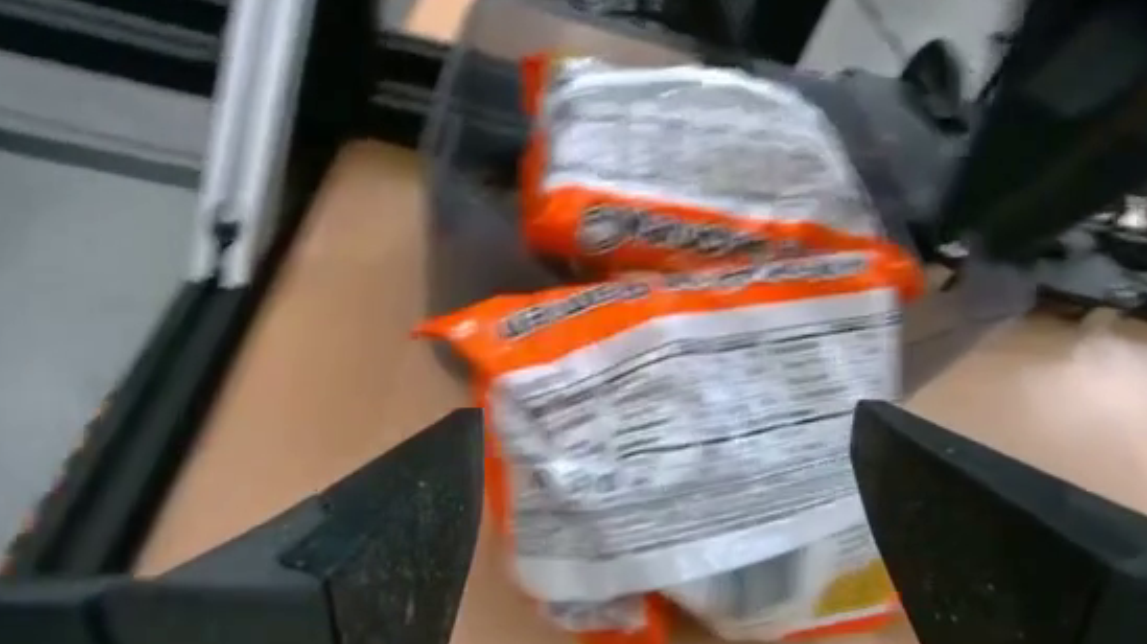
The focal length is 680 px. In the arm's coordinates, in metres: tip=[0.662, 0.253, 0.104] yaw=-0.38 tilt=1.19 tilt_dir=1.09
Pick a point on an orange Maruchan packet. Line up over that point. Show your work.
Orange Maruchan packet: at (673, 385)
Where the gripper would land: (570, 636)
Gap right in the image ~ 0.014 m
Gap up in the image ~ 0.043 m
Image right, in the arm's axes = (cos(yaw), sin(yaw)) = (cos(-0.38), sin(-0.38)) = (0.929, -0.371)
Image up, in the arm's axes = (-sin(yaw), cos(yaw)) = (0.371, 0.929)
Move = gap right * image right + gap up * image up = 0.014 * (0.929, -0.371) + 0.043 * (0.371, 0.929) = (0.029, 0.035) m
New position = tip + move = (0.662, 0.253) + (0.029, 0.035) = (0.691, 0.288) m
Distance to move = sqrt(0.029**2 + 0.035**2) = 0.045 m
Already lined up (within 0.02 m)? 0.045 >= 0.02, so no
